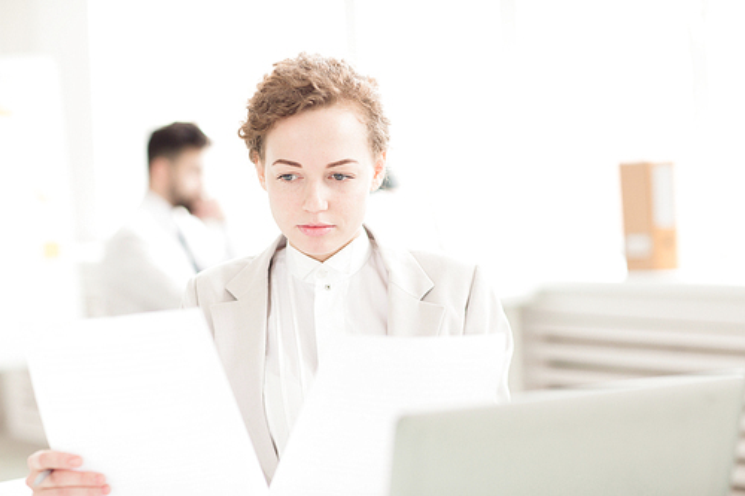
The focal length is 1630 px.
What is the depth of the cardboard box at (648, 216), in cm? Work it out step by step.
Edge pixels: (646, 162), (651, 269)
Actual size ~ 23.4 cm
Size in pixels = sqrt((651 - 646)**2 + (269 - 162)**2) = 107 px
Distance from the camera = focal length * actual size / size in pixels = 1630 * 23.4 / 107 = 356.5 cm
